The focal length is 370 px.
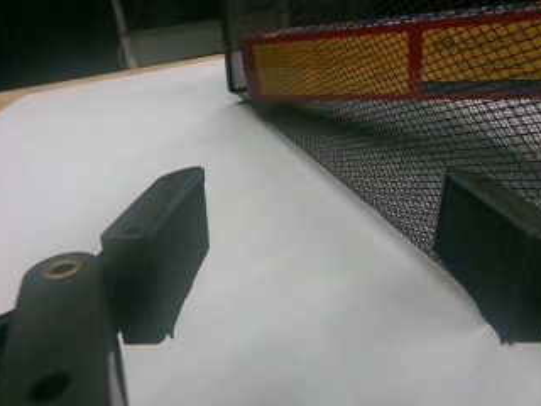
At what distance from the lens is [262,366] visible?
0.163m

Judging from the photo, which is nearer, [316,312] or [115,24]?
[316,312]

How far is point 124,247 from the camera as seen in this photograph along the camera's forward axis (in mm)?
73

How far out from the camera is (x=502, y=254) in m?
0.078

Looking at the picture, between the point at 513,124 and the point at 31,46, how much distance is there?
1.854 m

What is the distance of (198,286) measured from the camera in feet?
0.655

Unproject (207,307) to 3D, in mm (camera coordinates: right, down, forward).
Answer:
(-32, 53, 189)

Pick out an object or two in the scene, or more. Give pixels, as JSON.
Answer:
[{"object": "box", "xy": [448, 65]}]

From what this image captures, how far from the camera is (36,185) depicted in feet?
0.909

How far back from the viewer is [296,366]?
0.162 meters

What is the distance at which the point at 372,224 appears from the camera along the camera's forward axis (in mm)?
233

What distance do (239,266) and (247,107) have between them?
211 mm

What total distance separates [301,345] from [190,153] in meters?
0.192

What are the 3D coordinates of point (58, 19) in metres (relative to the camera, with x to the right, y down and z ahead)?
(-0.840, -0.730, 1.521)

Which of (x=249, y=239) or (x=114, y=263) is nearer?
(x=114, y=263)

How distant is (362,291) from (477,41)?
12.9 centimetres

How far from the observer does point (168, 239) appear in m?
0.081

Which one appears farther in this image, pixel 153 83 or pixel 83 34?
pixel 83 34
